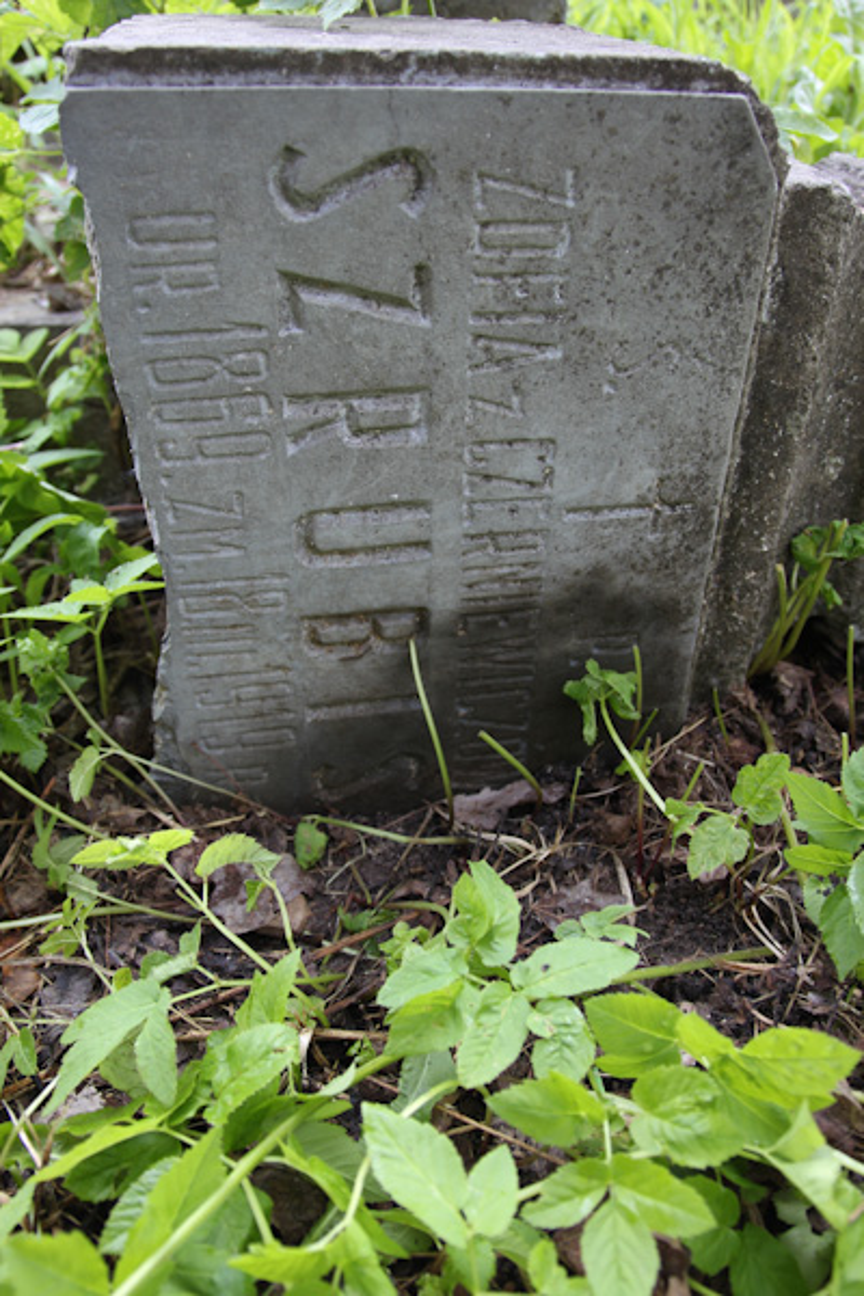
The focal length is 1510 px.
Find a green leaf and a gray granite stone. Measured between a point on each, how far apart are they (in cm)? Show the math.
Green leaf: pixel (417, 1171), depth ~ 64.2 cm
Gray granite stone: pixel (420, 374), depth ~ 86.7 cm
Difference in the image plane ~ 38.0 cm
Depth difference = 86.7 - 64.2 = 22.5 cm
Straight-line distance = sqrt(difference in the image plane**2 + depth difference**2) = sqrt(38.0**2 + 22.5**2) = 44.2 cm
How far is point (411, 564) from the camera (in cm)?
93.0
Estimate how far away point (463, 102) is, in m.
0.789
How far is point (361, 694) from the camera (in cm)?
97.5
